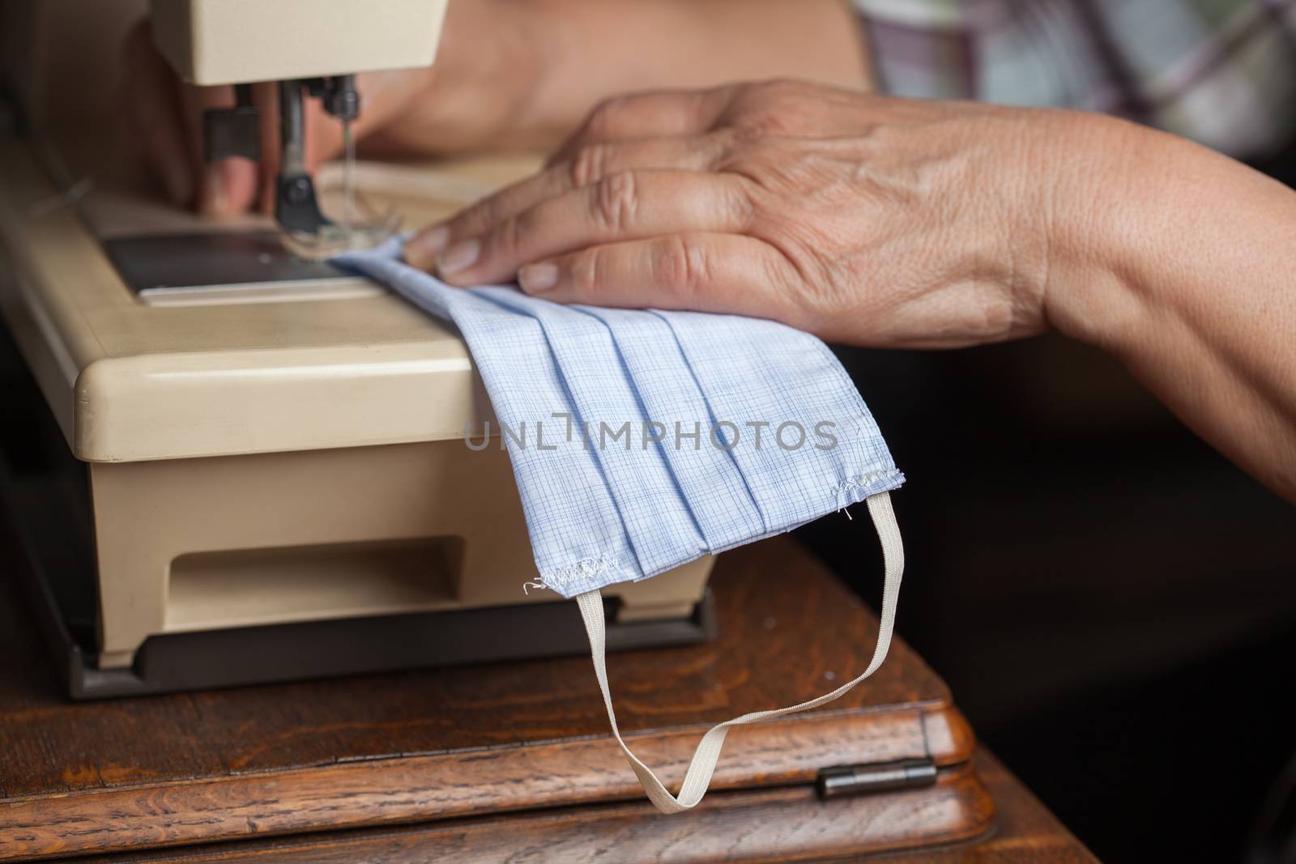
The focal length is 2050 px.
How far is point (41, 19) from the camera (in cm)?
68.1
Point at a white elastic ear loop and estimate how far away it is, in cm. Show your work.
Pixel: (718, 731)
Endpoints: (628, 754), (902, 565)
Apparent size = sqrt((902 - 628)**2 + (754 - 565)**2) = 333 px
Actual size ~ 7.5 cm
Depth = focal length * actual size / apparent size = 2050 * 7.5 / 333 = 46.2 cm
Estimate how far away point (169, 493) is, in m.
0.49
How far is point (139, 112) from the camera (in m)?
0.64
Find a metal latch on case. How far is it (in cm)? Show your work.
Pixel: (875, 777)
Endpoints: (816, 784), (935, 771)
Apparent size = sqrt((935 - 816)**2 + (784 - 771)**2) = 120 px
Actual size ~ 3.1 cm
Depth = focal length * actual size / apparent size = 2050 * 3.1 / 120 = 53.0 cm
